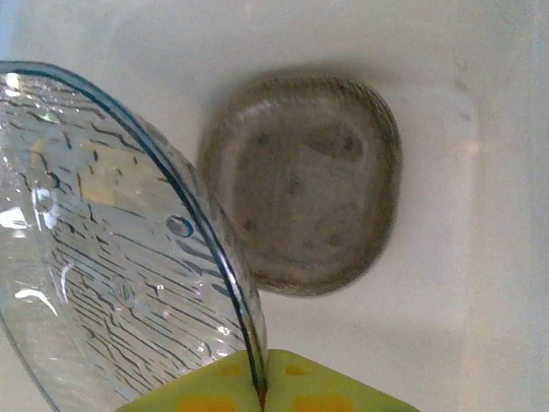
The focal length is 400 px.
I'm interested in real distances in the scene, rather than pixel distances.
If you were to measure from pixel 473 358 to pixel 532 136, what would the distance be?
0.141 meters

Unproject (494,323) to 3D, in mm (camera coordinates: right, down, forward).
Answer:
(135, 72, 245)

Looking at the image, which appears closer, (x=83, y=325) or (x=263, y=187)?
(x=83, y=325)

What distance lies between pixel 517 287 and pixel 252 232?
0.172 meters

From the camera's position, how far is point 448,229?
0.855ft

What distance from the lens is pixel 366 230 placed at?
0.264 m

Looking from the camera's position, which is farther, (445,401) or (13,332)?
(445,401)

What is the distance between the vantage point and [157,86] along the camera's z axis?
10.17 inches

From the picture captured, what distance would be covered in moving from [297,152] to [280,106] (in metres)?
0.034

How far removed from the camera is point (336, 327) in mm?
279

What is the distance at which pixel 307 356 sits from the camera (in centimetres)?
28.5

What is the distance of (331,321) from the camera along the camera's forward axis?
11.05 inches

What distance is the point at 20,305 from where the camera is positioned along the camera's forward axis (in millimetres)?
166

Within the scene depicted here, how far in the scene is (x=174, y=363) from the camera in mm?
134

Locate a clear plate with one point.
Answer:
[105, 241]

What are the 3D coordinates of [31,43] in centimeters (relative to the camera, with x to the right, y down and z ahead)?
(-11.4, -7.6, 18.3)

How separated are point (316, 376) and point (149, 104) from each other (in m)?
0.225

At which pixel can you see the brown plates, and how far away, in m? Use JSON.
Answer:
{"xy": [302, 180], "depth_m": 0.282}

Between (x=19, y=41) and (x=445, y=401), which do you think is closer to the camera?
(x=19, y=41)
